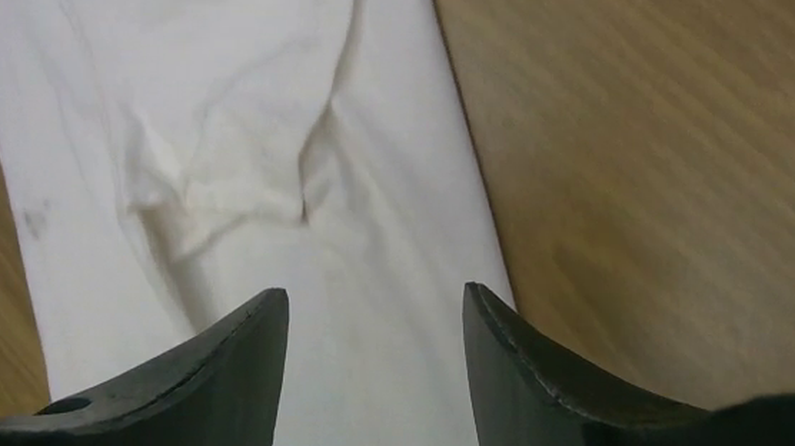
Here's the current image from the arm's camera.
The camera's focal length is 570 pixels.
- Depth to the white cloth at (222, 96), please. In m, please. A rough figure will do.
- I'd estimate 0.27 m.
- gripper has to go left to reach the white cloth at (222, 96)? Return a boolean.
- True
